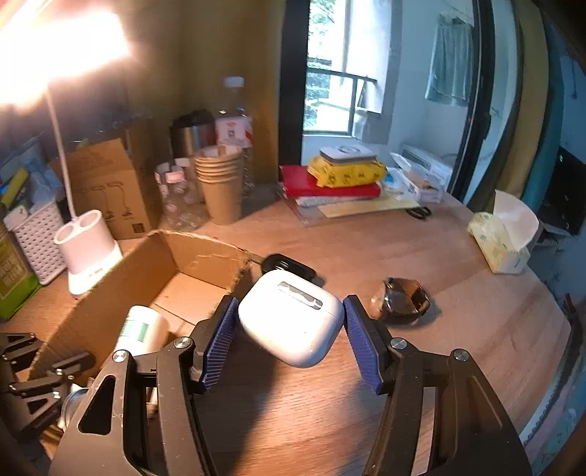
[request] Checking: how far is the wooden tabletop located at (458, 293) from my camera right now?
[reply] 0.238 meters
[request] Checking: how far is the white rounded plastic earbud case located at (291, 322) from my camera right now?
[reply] 0.101 meters
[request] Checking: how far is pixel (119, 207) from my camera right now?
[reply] 0.274 meters
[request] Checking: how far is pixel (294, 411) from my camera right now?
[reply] 0.147 meters
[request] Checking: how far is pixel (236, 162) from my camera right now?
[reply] 0.294 meters
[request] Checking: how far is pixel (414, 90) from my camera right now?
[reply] 1.642 meters
